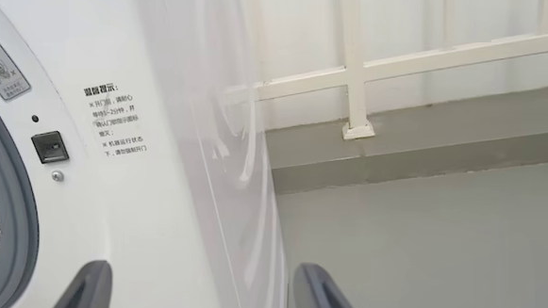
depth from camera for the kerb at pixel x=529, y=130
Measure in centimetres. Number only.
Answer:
106.0
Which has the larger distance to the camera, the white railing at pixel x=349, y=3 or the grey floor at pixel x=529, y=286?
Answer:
white railing
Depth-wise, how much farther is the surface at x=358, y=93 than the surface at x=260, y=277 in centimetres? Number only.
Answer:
56.3
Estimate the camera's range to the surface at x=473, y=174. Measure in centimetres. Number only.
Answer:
107.1
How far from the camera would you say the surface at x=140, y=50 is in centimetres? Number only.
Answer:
25.1
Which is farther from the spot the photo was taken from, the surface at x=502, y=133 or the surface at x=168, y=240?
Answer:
surface at x=502, y=133
